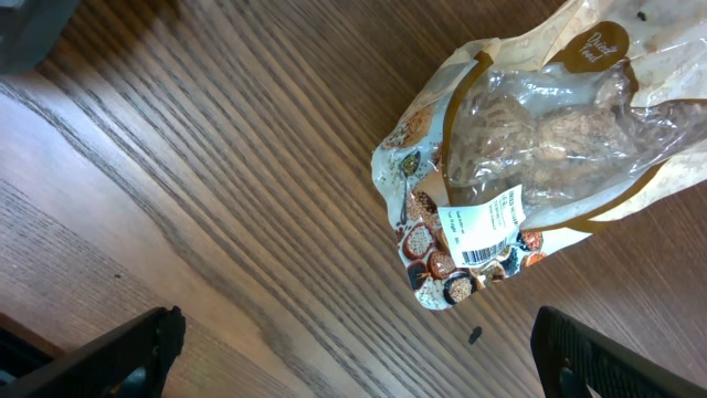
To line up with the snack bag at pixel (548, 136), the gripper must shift right.
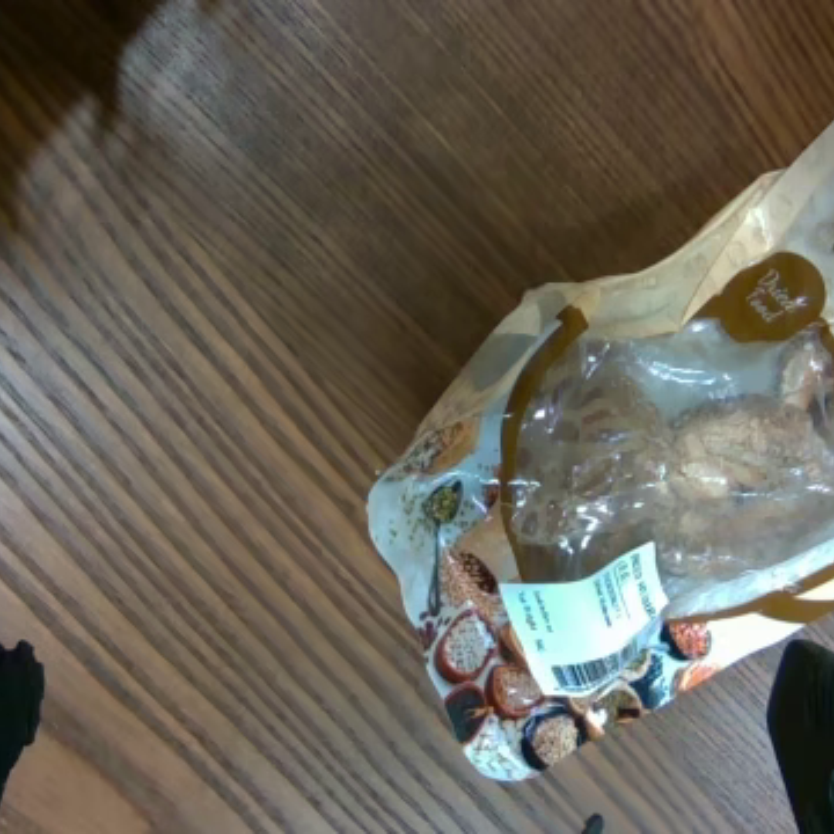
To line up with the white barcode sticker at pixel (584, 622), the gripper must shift right.
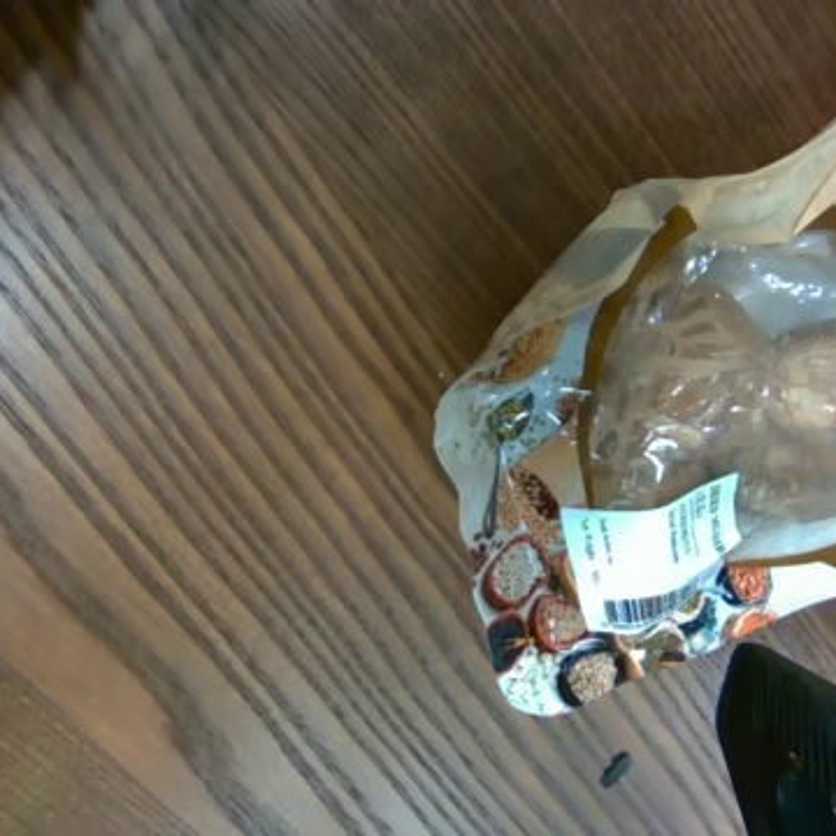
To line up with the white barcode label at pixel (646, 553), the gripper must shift right.
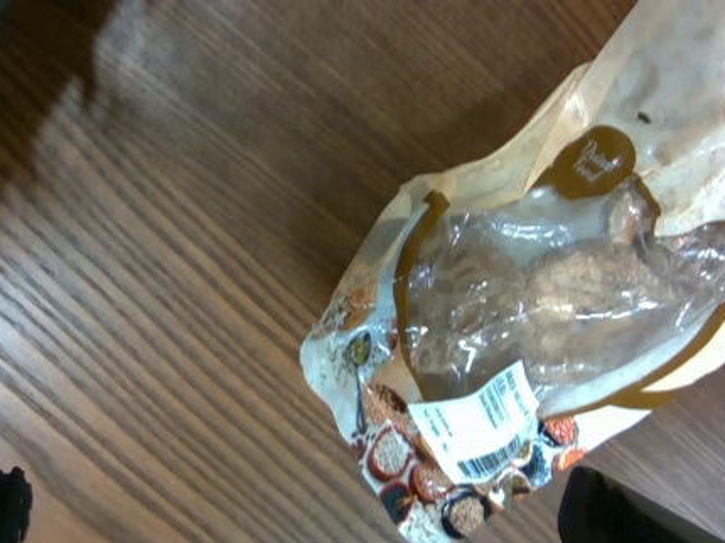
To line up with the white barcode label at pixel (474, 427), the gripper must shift right.
